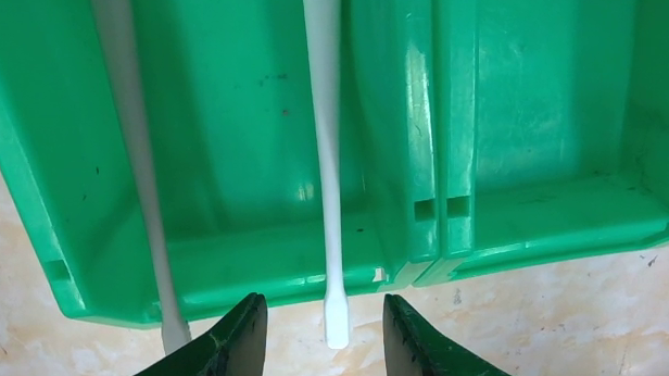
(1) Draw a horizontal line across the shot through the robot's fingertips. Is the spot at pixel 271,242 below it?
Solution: No.
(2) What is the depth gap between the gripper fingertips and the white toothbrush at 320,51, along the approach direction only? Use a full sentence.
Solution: The approach-axis offset between the TCP and the white toothbrush at 320,51 is 8 cm.
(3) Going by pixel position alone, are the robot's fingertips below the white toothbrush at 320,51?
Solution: Yes.
